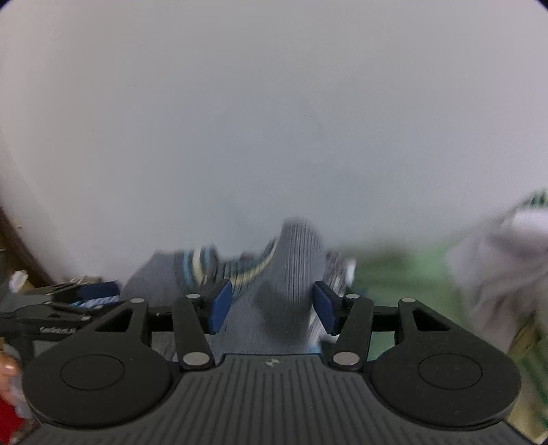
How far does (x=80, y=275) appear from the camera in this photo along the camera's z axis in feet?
2.688

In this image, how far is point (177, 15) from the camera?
20.6cm

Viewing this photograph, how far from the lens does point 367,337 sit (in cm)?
6.4

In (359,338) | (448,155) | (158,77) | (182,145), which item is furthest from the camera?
(182,145)

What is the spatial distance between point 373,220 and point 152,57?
1.156 ft

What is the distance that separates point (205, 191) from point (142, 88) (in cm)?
17.6

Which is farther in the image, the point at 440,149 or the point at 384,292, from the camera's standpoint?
the point at 384,292

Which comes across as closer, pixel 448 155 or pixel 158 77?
pixel 448 155

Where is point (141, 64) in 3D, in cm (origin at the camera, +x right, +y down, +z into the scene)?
(-17.3, -20.8, 25.6)

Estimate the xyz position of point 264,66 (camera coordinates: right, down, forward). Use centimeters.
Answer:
(-0.8, -16.0, 22.8)

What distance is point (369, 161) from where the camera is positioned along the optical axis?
25.9 centimetres

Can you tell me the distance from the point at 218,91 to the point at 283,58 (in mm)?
84

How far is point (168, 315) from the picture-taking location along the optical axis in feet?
0.265

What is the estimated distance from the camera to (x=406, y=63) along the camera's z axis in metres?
0.182

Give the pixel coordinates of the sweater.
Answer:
(284, 291)

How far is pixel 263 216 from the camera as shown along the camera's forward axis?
0.350 meters

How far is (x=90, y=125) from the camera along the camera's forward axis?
13.39 inches

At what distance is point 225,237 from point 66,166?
425 mm
